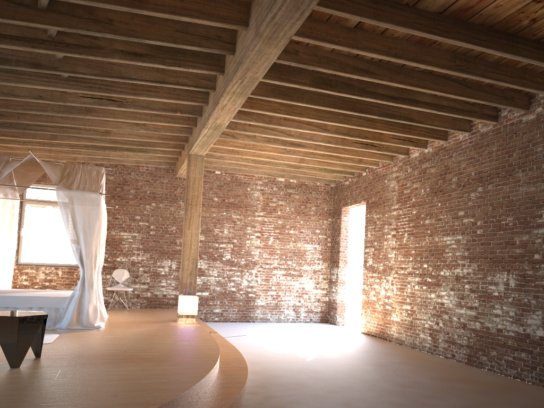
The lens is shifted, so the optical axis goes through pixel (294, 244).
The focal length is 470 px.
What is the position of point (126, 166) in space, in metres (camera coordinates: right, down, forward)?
(-3.92, -1.81, 10.83)

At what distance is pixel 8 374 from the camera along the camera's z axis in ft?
13.8

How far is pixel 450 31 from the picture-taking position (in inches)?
182

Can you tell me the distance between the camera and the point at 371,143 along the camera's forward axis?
8.96 meters

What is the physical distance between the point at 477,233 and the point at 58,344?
20.1 ft

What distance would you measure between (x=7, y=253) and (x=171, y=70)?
4977 millimetres

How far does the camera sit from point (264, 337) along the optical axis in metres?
9.31

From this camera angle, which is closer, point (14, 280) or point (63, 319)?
point (63, 319)

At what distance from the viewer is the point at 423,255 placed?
8579mm

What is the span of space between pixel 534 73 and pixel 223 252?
25.5 ft

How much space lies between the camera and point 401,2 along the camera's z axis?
4.44 m

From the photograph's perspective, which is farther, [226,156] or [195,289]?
[226,156]

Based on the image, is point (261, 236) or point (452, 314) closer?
point (452, 314)

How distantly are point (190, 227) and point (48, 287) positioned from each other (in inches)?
155

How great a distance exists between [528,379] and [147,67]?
6407 mm

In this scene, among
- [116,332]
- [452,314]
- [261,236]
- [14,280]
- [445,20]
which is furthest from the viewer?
[261,236]

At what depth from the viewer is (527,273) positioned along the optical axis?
6334 mm

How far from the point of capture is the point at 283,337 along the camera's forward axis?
30.9ft

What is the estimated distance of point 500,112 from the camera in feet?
23.0

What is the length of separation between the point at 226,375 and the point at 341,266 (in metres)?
7.07

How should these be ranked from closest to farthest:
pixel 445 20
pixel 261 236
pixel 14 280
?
1. pixel 445 20
2. pixel 14 280
3. pixel 261 236

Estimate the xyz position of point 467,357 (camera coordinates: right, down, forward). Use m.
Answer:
(2.70, 1.77, 7.32)

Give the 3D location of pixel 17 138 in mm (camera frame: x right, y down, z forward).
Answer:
(-5056, -1921, 8523)
